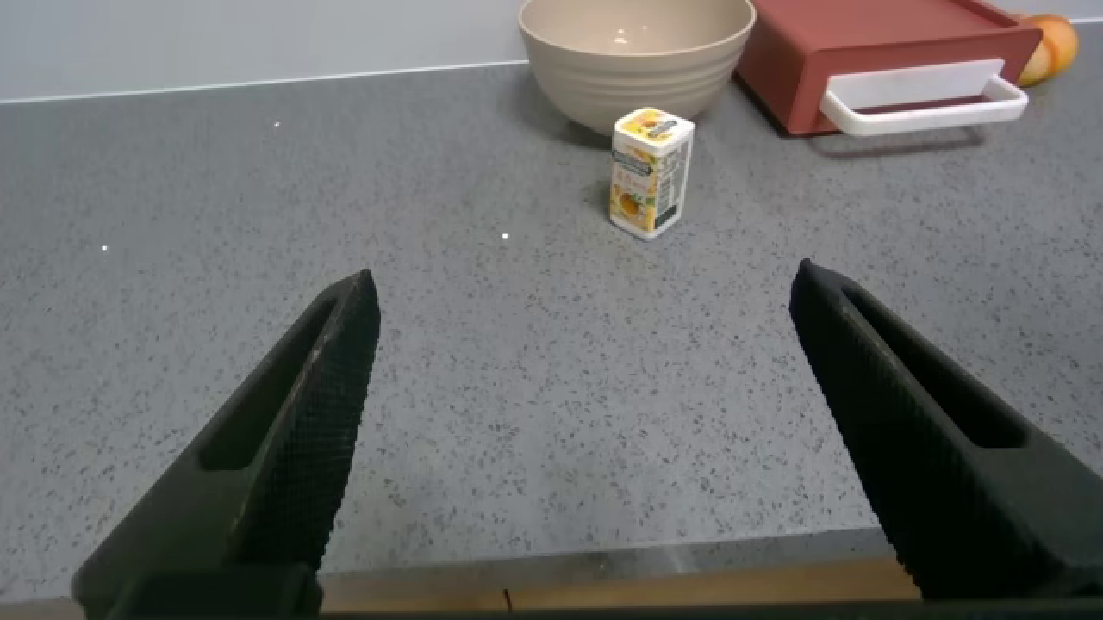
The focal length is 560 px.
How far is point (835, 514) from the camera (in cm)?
26.1
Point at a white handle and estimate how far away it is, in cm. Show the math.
Location: (936, 83)
Opposite edges: (820, 108), (1018, 88)
Apparent size = sqrt((1018 - 820)^2 + (108 - 88)^2) = 199 px
Physical size: about 15.5 cm
Depth = focal length * physical size / apparent size = 560 * 15.5 / 199 = 43.6 cm
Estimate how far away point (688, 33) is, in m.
0.526
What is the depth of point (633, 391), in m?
0.314
